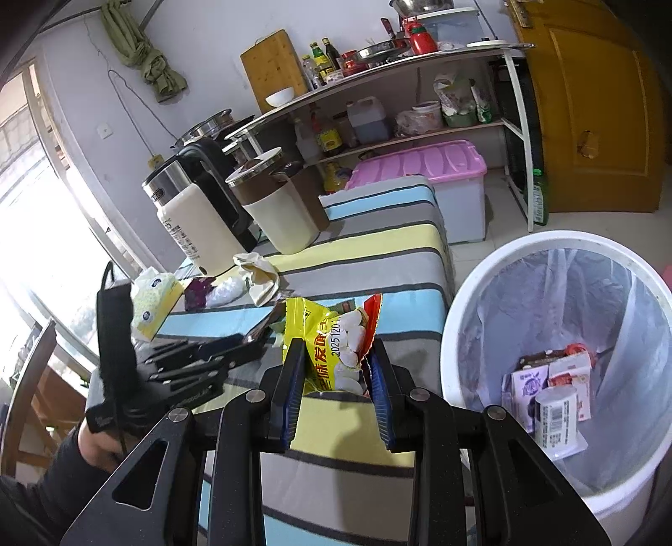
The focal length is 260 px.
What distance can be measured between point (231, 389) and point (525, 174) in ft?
3.985

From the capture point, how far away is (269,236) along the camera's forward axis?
1.148 ft

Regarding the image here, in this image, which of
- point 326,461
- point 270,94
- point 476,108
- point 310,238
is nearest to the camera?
point 326,461

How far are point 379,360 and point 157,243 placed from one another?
154.7cm

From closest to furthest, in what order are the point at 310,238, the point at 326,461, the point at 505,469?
the point at 505,469 → the point at 326,461 → the point at 310,238

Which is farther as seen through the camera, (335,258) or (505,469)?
(335,258)

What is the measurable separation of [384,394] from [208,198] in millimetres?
401

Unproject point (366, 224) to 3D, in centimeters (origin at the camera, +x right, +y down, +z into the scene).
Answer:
(4.4, -7.8, 33.9)

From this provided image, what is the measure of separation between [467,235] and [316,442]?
94.8cm

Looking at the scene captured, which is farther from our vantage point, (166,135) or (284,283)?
(166,135)

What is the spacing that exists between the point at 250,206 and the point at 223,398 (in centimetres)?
23.2

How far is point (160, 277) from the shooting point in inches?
17.08

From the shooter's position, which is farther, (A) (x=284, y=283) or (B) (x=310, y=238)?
(B) (x=310, y=238)

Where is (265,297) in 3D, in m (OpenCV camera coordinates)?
(-0.085, 0.019, 0.311)

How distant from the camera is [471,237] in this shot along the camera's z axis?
0.894m

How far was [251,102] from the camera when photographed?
1.165 metres

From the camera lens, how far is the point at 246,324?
0.293 metres

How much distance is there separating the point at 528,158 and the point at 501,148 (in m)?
0.443

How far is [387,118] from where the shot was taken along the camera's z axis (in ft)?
3.275

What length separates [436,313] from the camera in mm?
201

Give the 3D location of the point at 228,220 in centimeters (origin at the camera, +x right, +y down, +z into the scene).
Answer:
(-17.8, -10.4, 40.1)

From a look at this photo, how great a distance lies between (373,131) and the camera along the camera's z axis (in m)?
1.013

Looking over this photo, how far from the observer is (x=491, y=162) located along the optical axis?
104.7cm
